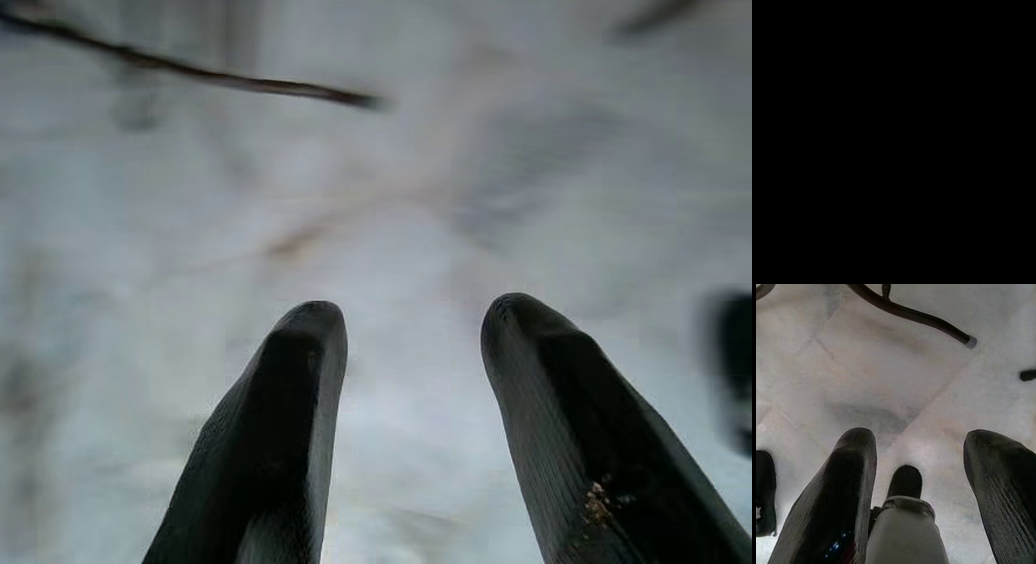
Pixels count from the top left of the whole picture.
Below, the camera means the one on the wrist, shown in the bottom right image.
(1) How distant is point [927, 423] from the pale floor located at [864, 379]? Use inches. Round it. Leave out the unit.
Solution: 7
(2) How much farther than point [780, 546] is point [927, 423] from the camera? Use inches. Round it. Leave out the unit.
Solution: 23
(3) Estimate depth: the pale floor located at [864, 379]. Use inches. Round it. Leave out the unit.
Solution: 26
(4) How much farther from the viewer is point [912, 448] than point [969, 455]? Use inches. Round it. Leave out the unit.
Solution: 22
